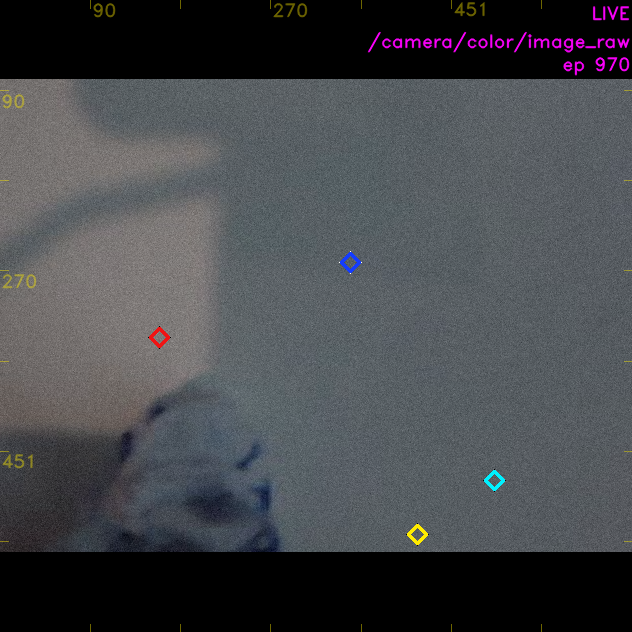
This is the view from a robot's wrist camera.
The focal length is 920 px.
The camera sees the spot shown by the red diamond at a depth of 0.120 m.
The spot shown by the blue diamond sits 0.117 m from the camera.
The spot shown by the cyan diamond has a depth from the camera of 0.121 m.
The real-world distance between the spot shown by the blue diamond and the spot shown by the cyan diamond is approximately 0.034 m.
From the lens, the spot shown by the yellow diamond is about 0.123 m away.
